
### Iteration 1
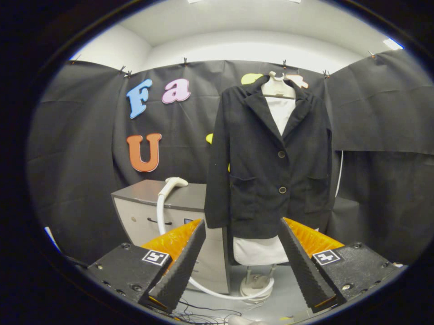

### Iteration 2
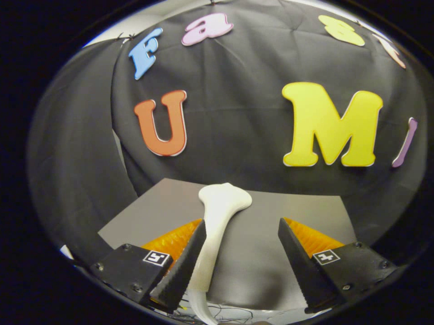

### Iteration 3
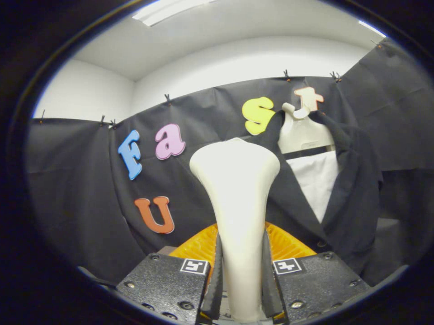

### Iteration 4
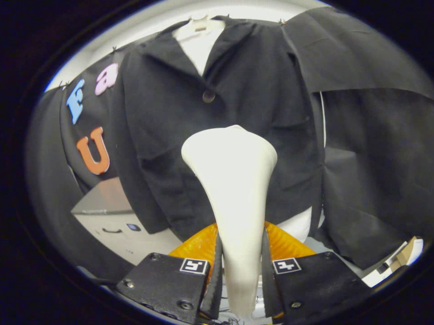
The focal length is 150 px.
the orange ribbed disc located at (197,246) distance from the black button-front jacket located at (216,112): 7.3 inches
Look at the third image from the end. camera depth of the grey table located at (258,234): 8.7 inches
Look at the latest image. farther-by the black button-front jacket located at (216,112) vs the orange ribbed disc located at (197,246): 4.2 inches
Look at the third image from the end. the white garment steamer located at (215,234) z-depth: 7.6 inches
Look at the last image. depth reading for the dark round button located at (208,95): 7.6 inches
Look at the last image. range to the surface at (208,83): 7.4 inches
